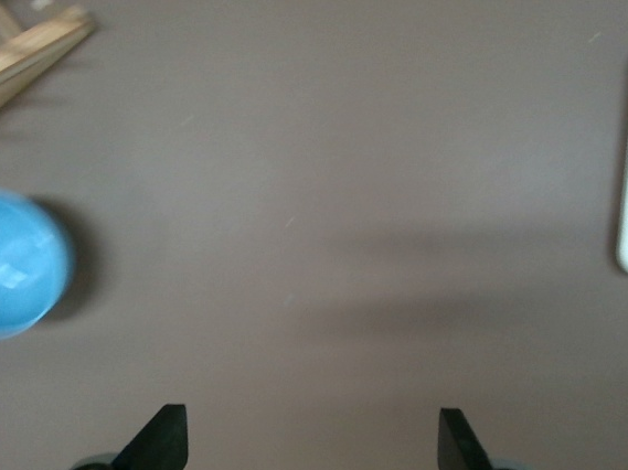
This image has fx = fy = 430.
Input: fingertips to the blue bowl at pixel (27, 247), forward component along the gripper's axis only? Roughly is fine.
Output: 28 centimetres.
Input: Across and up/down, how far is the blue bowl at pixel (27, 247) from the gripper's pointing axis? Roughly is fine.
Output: 31 centimetres to the left; 6 centimetres up.
